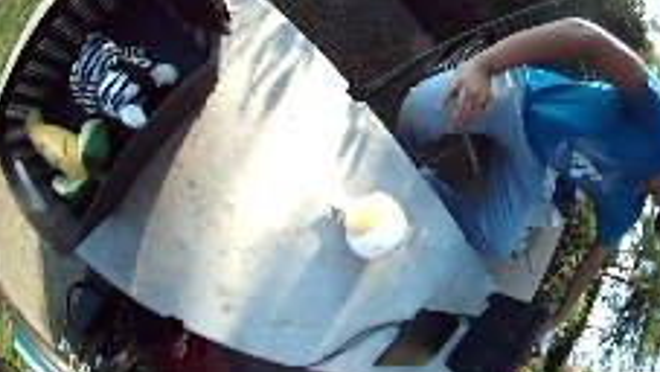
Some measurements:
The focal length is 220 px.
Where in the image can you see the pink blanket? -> I can't spot any pink blanket.
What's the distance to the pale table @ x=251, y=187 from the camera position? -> 0.354 m
